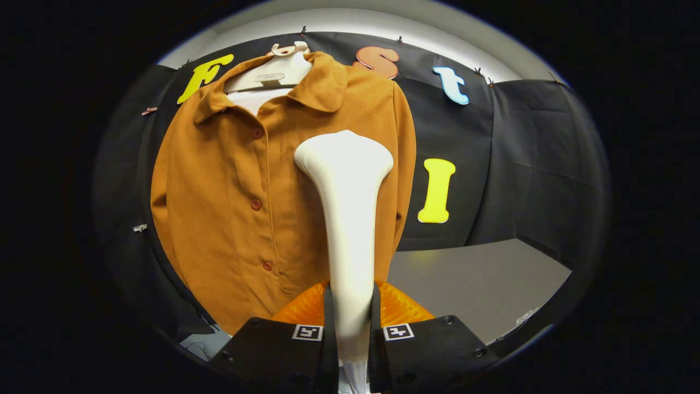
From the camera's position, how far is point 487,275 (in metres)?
0.257

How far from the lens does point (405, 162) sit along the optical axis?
0.715 feet

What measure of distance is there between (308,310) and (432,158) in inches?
28.58

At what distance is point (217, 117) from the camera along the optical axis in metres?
0.157

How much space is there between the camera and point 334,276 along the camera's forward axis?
0.115 meters

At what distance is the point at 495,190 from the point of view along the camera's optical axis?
70.6 cm

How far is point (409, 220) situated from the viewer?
702 millimetres

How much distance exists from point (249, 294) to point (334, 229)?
231 mm

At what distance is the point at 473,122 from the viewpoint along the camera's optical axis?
64.3cm

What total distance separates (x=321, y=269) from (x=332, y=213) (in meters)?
0.137

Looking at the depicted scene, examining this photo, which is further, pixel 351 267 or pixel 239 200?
pixel 239 200

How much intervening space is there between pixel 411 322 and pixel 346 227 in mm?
81

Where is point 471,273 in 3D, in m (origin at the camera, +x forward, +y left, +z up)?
(0.271, -0.230, -0.157)

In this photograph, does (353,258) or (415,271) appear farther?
(415,271)

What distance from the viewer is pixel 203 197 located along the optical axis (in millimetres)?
180

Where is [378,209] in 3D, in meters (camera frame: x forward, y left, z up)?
(0.215, -0.029, -0.007)

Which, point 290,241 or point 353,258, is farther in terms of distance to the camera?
point 290,241

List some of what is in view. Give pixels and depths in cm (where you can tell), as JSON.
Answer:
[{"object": "shirt", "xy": [229, 208], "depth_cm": 19.2}, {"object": "steamer", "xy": [347, 219], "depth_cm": 12.1}, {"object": "white hanger", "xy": [273, 74]}]
